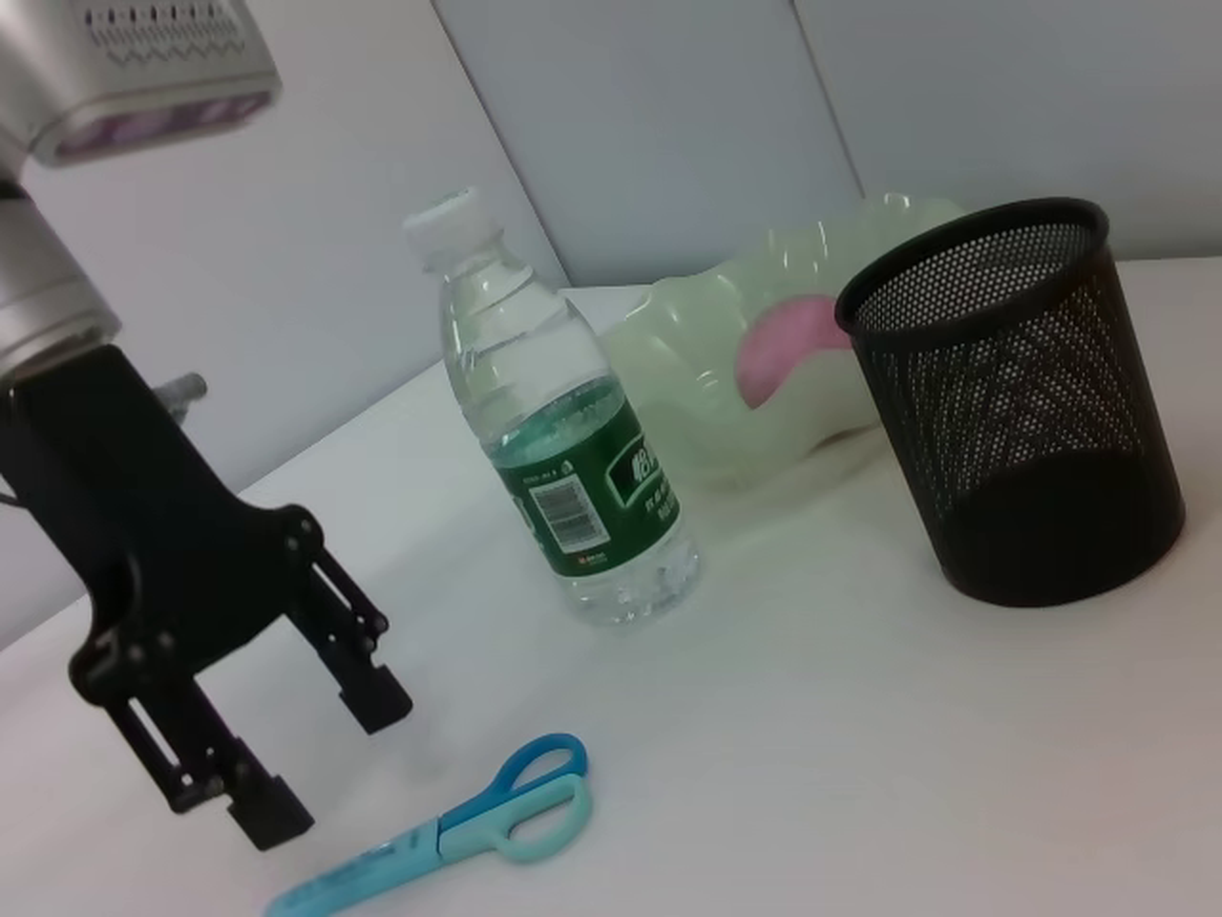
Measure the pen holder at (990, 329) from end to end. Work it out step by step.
Actual size: about 12.9 cm
Edges: (958, 220), (1061, 602)
Size in pixels = sqrt((1061 - 958)^2 + (602 - 220)^2) = 396 px
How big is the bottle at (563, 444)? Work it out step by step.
Actual size: about 17.9 cm
Edges: (442, 201), (649, 614)
Size in pixels = sqrt((649 - 442)^2 + (614 - 201)^2) = 462 px
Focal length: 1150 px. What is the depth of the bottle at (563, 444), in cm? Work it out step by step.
Depth = focal length * actual size / size in pixels = 1150 * 17.9 / 462 = 44.6 cm
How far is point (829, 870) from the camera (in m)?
0.31
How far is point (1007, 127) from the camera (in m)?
0.58
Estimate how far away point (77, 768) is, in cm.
57.9
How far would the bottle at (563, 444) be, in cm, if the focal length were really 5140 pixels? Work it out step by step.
Depth = focal length * actual size / size in pixels = 5140 * 17.9 / 462 = 199.1 cm
